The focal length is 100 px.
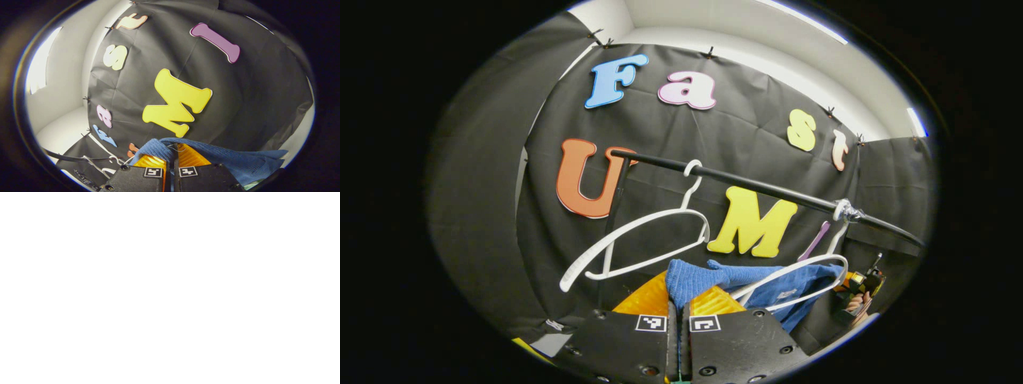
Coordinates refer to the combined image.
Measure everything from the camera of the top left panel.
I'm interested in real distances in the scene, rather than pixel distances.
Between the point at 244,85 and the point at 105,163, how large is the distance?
1494 mm

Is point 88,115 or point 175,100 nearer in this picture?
point 175,100

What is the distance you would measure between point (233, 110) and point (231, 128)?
0.399 feet

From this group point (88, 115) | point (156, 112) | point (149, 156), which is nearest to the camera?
point (149, 156)

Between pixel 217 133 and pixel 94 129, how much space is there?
1.14 metres

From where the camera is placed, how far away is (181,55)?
443 mm

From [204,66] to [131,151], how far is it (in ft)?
2.95

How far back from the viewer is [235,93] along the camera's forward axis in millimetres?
409

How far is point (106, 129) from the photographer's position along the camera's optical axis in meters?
0.70

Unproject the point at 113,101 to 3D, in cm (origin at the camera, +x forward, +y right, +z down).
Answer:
(63.1, -41.6, 4.0)

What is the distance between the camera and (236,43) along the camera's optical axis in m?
0.35

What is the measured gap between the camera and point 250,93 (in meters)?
0.39

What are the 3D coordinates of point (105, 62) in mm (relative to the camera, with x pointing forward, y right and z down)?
(592, -492, -300)

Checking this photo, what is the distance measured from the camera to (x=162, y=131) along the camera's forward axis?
54.7 cm

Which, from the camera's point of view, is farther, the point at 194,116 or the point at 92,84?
the point at 92,84

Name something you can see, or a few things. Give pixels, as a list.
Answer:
- white wall (67,81)

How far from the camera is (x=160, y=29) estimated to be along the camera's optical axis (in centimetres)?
44.0

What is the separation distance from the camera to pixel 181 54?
0.44 metres
